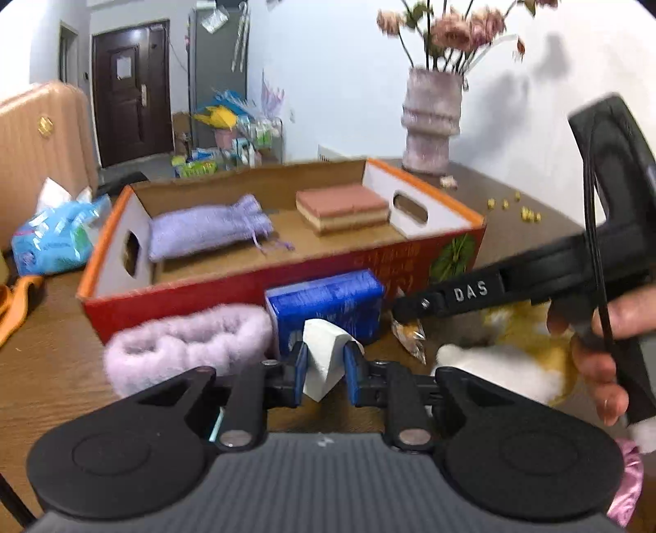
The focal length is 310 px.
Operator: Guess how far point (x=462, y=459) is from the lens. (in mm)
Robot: Approximately 49 mm.
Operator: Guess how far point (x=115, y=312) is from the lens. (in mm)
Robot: Approximately 149 mm.
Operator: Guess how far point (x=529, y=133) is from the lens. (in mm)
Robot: Approximately 561 mm.
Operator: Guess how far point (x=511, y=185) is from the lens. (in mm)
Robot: Approximately 657 mm.
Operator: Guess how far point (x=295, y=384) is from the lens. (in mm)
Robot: Approximately 98 mm.
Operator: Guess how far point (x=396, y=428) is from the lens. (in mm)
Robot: Approximately 63 mm.
